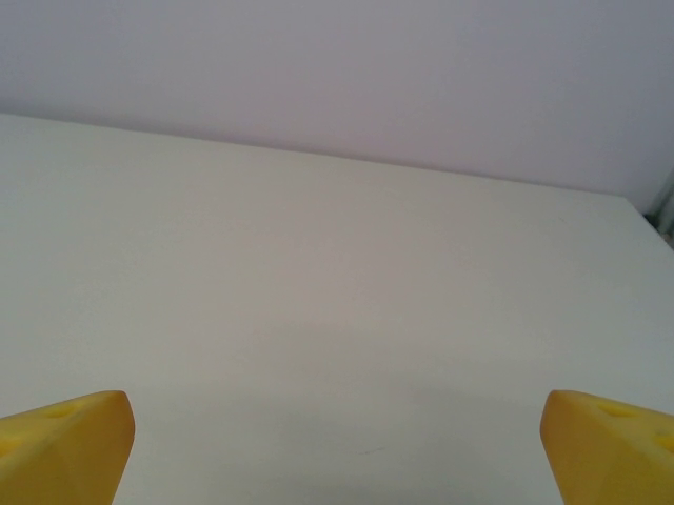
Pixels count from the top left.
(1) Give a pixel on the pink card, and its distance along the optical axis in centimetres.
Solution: I can't see the pink card here.
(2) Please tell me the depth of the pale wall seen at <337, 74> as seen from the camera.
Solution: 48.7 cm
